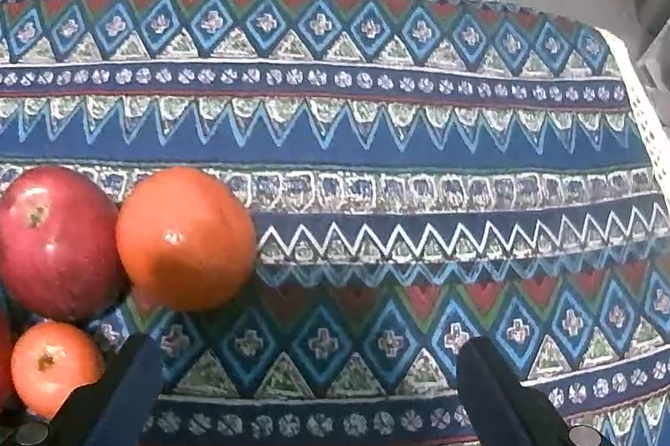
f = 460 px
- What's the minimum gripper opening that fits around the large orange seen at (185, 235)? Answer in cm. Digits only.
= 6.4
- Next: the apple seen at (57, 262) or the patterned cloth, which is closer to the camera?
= apple
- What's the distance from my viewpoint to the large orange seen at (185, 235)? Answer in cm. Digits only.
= 18.0
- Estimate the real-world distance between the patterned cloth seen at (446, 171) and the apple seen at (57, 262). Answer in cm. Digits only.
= 21.9
